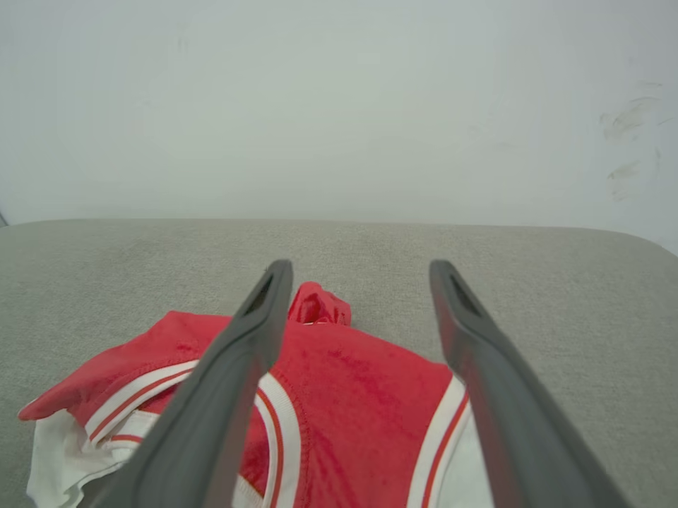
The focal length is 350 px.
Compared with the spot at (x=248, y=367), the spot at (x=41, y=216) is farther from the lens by 78.7 cm.
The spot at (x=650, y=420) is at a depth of 22.7 cm.
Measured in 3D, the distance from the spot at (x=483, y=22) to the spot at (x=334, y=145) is 30.2 cm.
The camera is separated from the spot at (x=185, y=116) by 65.2 cm.
